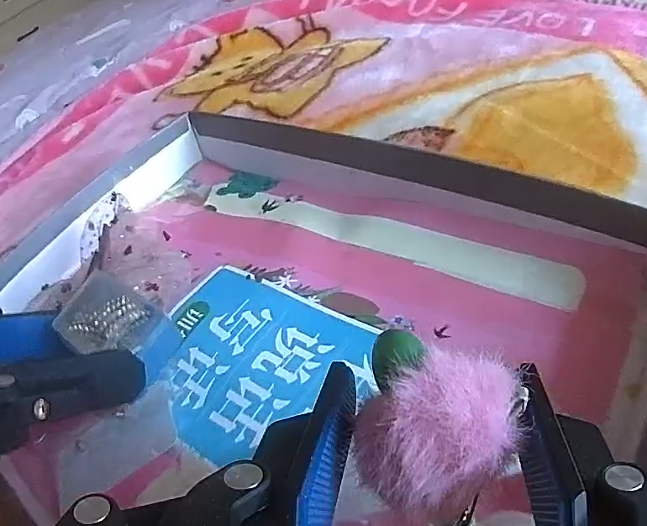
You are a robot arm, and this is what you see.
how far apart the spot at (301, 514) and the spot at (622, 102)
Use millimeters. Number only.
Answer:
349
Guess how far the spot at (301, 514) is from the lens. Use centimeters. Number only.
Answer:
7.3
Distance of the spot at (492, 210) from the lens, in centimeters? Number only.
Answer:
22.5
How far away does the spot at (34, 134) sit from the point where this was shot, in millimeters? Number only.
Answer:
497
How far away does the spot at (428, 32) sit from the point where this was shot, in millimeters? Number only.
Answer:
453
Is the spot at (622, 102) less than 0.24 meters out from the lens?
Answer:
No
